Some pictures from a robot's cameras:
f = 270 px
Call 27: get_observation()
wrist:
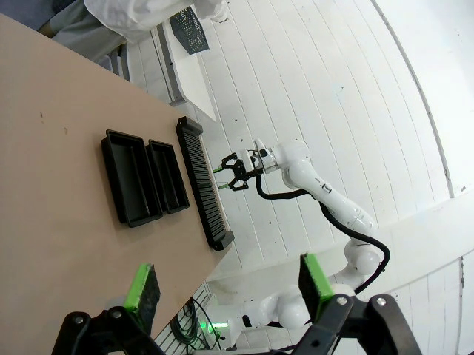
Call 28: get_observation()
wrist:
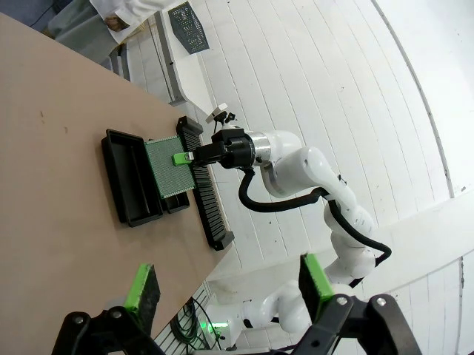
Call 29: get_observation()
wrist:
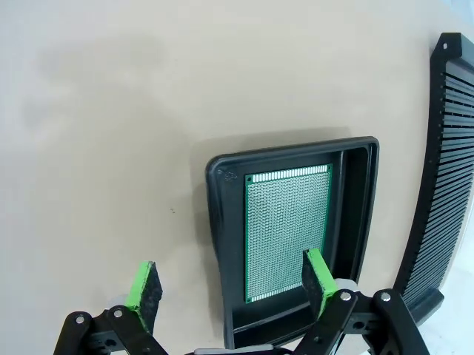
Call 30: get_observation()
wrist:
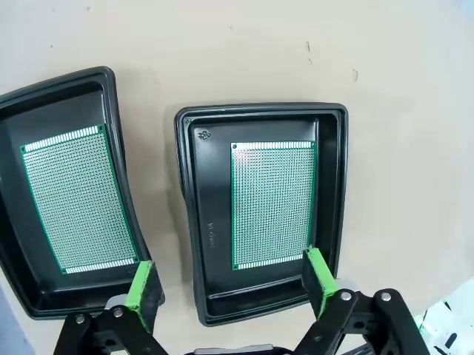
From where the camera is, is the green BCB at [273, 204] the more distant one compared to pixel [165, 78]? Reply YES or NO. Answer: YES
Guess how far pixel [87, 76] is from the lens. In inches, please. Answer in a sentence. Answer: The depth is 5.8 in.
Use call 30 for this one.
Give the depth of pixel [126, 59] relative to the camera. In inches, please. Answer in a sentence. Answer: It's 7.0 in away.
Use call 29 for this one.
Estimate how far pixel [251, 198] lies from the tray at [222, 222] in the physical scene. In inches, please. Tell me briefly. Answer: Close to 1.7 in.
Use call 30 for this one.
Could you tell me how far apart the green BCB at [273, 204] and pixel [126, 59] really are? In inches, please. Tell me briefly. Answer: Around 6.9 in, point to point.
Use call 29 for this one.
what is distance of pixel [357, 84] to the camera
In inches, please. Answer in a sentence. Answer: The depth is 8.0 in.
